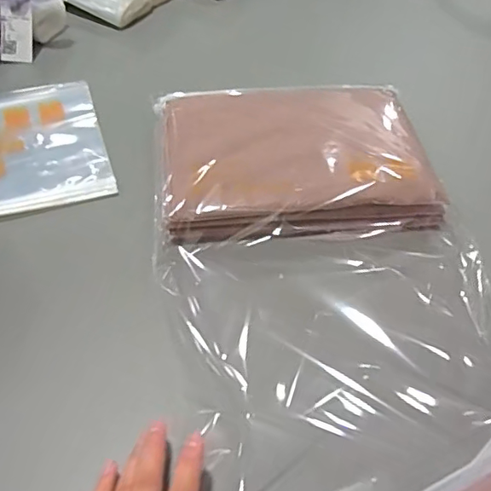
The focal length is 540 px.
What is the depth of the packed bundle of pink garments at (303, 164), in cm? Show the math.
Edges: (162, 211), (444, 192)
Real size ≈ 30.9 cm
Size in pixels = √((444 - 162)² + (211 - 192)²) = 283 px
Distance from the camera = focal length × real size / size in pixels = 540 × 30.9 / 283 = 59.0 cm
